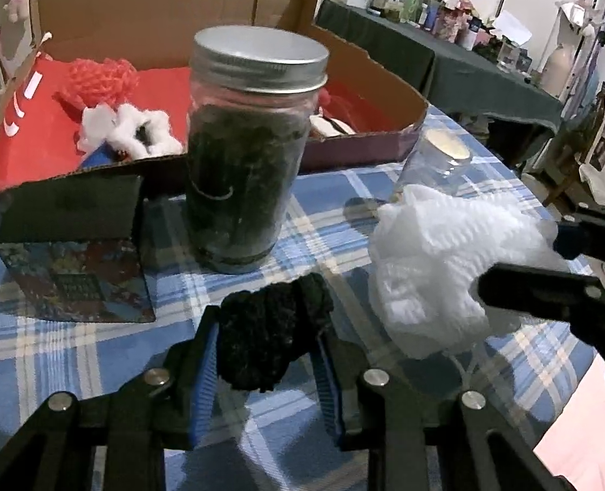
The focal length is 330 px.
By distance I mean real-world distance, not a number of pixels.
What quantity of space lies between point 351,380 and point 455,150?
17.7cm

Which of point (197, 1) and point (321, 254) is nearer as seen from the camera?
point (321, 254)

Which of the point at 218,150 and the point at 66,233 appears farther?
the point at 218,150

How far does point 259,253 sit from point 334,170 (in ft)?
0.41

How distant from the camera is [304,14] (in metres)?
0.38

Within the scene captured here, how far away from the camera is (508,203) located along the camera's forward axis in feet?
0.41

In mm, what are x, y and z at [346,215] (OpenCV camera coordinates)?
(33, -22, 245)

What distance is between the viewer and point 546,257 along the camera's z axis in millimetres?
108

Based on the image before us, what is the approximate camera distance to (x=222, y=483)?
0.11m

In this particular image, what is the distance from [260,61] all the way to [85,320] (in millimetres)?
150

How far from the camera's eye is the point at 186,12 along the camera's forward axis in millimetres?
317

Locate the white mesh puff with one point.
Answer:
(432, 268)

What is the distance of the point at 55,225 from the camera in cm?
10.5

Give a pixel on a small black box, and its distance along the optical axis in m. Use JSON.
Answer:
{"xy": [70, 208], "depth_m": 0.112}

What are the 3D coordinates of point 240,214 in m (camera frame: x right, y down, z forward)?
(-0.029, -0.015, 0.154)

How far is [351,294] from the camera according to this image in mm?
199

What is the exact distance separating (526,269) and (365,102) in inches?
11.25

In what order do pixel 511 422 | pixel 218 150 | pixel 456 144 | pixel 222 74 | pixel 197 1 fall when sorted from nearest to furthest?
1. pixel 222 74
2. pixel 218 150
3. pixel 511 422
4. pixel 456 144
5. pixel 197 1

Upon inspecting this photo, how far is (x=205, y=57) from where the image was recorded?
10.2cm
